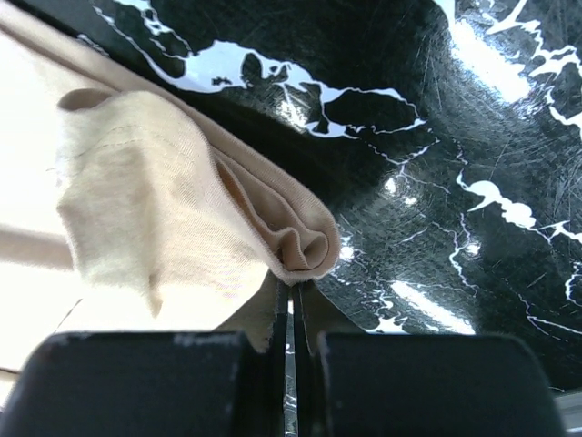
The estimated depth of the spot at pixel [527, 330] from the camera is 16.3 cm.
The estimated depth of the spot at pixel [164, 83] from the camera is 11.9 cm.
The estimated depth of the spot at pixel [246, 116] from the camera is 12.1 cm.
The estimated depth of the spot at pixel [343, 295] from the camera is 17.4 cm.
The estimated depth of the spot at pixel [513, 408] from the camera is 3.0 cm.
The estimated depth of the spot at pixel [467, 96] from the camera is 10.2 cm.
